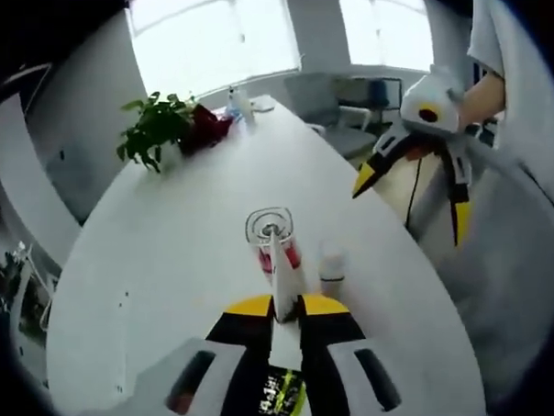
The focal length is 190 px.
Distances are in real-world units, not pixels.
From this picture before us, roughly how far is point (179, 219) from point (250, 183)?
0.216 m

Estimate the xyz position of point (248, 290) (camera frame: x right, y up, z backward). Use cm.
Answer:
(-4.7, -13.4, -29.3)

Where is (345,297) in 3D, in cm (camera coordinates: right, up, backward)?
(10.0, -13.2, -25.2)

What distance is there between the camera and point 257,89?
1.916 m

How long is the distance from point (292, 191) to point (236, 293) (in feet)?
0.857

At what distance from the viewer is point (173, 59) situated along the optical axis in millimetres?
1446

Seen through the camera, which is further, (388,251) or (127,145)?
(127,145)

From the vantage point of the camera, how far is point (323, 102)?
1.435m

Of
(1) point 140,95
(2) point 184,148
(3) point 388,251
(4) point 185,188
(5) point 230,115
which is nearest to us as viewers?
(3) point 388,251

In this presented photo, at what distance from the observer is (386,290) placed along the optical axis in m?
0.240

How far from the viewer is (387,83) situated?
1.683 meters

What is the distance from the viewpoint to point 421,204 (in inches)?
10.99

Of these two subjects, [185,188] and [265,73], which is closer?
[185,188]

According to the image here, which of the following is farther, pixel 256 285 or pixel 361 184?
pixel 256 285

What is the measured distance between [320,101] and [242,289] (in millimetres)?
1575

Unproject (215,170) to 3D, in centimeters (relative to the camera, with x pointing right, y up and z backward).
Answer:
(-20.7, 12.6, -62.1)

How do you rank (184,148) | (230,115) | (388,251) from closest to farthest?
(388,251), (184,148), (230,115)

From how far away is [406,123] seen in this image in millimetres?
190

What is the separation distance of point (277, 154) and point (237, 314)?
1.862 ft

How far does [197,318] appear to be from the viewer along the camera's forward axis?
0.265 m

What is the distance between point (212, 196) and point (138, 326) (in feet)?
1.242

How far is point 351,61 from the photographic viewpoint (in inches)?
71.33

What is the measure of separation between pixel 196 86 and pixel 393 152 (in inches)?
89.62
